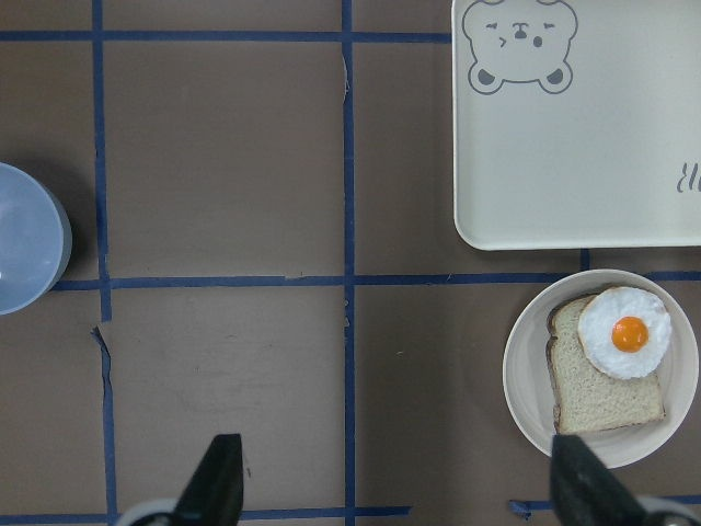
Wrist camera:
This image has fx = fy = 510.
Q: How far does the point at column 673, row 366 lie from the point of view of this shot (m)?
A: Somewhere near 0.509 metres.
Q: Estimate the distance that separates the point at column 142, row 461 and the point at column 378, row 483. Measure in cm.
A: Approximately 23.6 centimetres.
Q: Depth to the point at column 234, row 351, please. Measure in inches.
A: I'd estimate 19.8 inches.
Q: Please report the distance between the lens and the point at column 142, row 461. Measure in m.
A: Approximately 0.505 metres.
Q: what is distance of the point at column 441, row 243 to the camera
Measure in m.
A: Around 0.508 metres.
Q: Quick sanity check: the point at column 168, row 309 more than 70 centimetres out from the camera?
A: No
